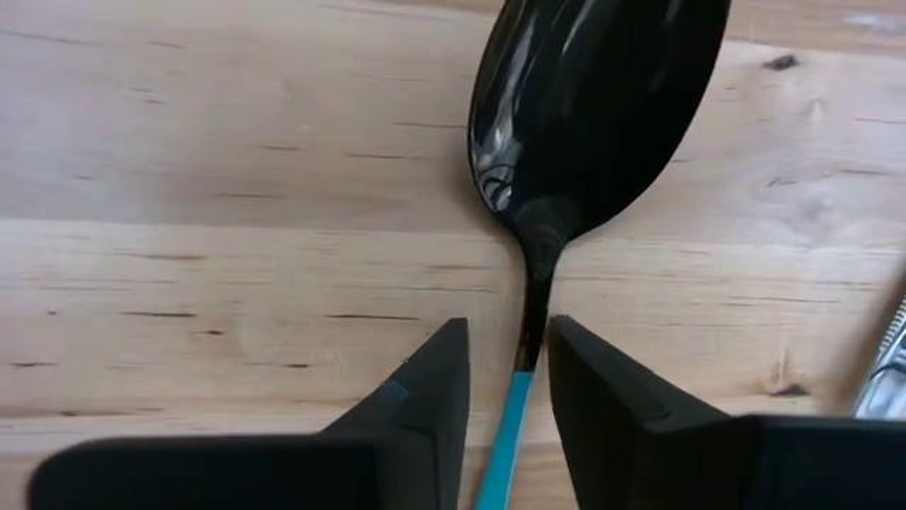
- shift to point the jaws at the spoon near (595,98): 1.3 centimeters right, then 5.3 centimeters up
